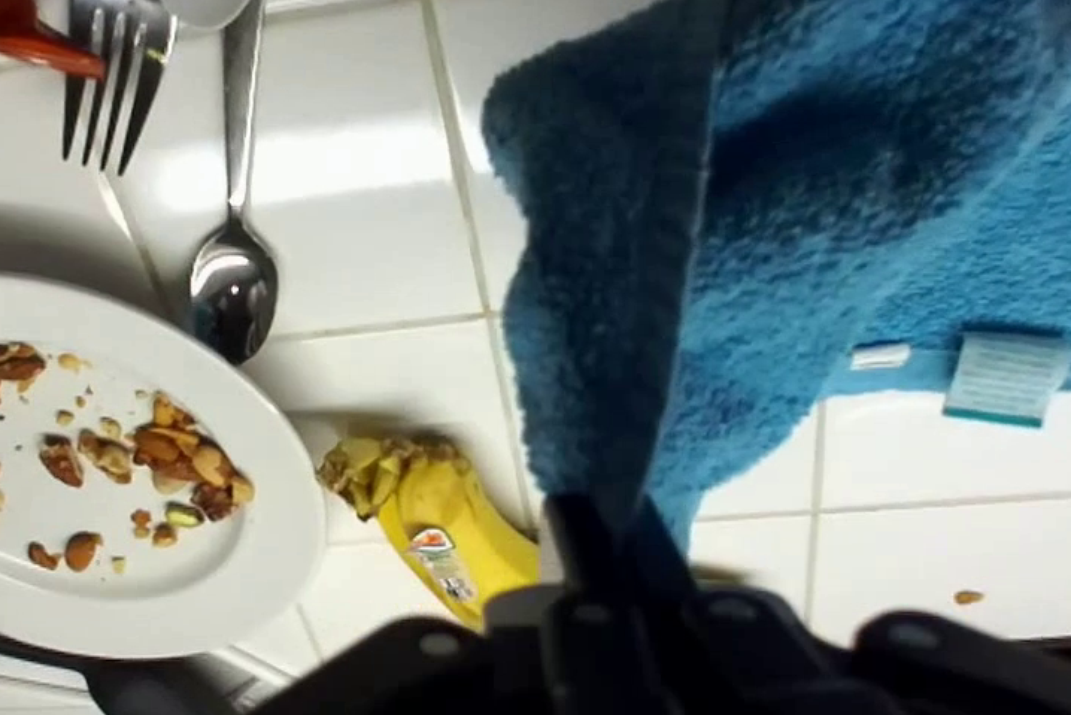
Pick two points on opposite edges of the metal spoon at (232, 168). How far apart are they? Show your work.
Real size ≈ 11.1 cm
Edge pixels: (232, 23), (232, 361)
Size in pixels = 361 - 23 = 338 px
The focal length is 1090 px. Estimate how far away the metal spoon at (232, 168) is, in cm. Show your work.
Depth = focal length * real size / size in pixels = 1090 * 11.1 / 338 = 35.8 cm
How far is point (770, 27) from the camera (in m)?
0.166
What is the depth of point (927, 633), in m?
0.121
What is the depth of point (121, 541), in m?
0.456
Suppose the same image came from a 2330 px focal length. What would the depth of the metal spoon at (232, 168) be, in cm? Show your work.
Depth = focal length * real size / size in pixels = 2330 * 11.1 / 338 = 76.5 cm
